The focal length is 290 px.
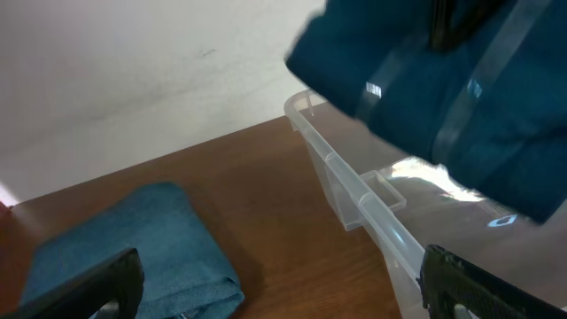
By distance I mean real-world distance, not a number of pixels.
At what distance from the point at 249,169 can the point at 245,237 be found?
152 mm

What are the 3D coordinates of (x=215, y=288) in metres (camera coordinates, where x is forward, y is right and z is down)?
(0.253, -0.061, 0.113)

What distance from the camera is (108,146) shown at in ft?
1.97

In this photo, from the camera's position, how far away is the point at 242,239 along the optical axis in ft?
1.14

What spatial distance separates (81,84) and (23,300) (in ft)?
1.31

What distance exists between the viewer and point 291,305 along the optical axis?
25.9cm

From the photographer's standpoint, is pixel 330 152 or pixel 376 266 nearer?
pixel 330 152

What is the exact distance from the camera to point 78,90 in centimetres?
54.0

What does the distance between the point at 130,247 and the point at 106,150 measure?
0.38 m

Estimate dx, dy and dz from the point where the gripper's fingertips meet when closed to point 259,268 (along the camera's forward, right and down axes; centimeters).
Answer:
(20.9, -2.6, 8.1)

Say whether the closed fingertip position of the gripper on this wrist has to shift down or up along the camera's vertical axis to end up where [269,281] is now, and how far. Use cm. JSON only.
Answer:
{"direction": "down", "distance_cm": 8.8}

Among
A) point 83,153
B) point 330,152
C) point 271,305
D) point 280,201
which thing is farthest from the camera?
point 83,153

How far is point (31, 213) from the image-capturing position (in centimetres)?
56.7

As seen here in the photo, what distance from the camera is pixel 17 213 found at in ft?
1.92

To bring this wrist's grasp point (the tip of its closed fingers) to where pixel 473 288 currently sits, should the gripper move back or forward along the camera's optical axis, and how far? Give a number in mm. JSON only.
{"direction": "back", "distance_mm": 25}

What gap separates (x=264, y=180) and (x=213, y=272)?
19.5 centimetres

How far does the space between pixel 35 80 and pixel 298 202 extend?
0.53 metres

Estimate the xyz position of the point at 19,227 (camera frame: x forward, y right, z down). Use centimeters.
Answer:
(53.4, -49.6, 12.6)

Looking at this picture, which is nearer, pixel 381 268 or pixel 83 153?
pixel 381 268

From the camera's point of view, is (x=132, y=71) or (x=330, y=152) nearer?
(x=330, y=152)

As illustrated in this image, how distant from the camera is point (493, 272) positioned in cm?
23.4

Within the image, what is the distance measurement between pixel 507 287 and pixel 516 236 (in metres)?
0.25

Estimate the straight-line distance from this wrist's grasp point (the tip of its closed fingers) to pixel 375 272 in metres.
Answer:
0.20

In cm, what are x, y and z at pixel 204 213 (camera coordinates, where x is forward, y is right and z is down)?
(41.3, -11.6, 7.6)

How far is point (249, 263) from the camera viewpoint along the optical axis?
1.026 ft

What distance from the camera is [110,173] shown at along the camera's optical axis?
62.8 centimetres

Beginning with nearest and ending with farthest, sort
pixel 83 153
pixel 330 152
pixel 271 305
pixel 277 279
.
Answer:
pixel 330 152 < pixel 271 305 < pixel 277 279 < pixel 83 153
